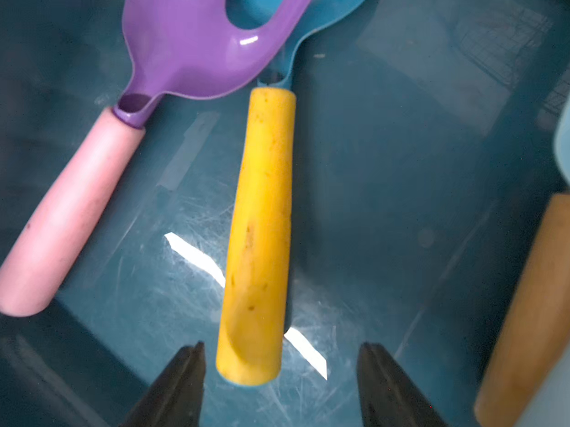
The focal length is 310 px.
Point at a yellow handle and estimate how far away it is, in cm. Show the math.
Location: (253, 306)
Endpoints: (230, 233), (290, 239)
Size in the image = √((290 - 230)² + (239 - 233)²) = 60 px
Physical size ≈ 2.1 cm
Depth = focal length × physical size / size in the image = 310 × 2.1 / 60 = 10.8 cm
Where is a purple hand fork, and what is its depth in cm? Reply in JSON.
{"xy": [195, 57], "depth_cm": 12.0}
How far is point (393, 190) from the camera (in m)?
0.118
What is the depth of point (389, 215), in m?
0.120
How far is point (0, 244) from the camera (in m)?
0.140
